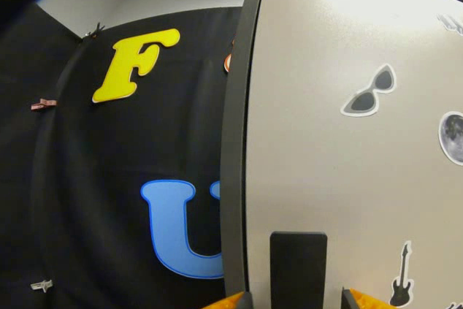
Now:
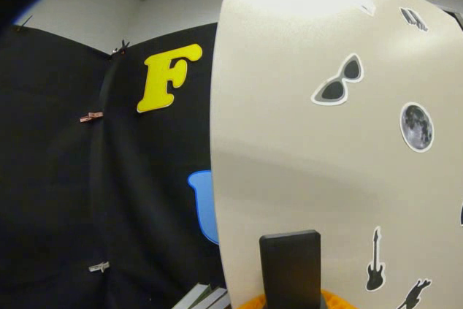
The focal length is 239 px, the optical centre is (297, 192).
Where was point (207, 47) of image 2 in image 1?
[187, 33]
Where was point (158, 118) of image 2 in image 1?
[115, 111]
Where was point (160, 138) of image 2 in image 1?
[113, 136]
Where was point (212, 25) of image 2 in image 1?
[198, 12]
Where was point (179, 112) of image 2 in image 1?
[139, 105]
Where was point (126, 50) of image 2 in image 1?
[99, 34]
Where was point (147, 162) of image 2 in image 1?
[96, 163]
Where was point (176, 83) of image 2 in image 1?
[142, 70]
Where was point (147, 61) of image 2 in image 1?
[116, 45]
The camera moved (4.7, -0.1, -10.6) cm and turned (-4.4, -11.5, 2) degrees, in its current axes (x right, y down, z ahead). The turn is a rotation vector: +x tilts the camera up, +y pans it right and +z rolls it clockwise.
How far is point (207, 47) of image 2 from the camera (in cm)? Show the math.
Same point in image 1: (187, 33)
Lens distortion: too large to triangulate
Depth ≈ 70.0 cm
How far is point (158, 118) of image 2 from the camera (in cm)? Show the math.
Same point in image 1: (115, 111)
Lens distortion: too large to triangulate
Depth ≈ 72.7 cm
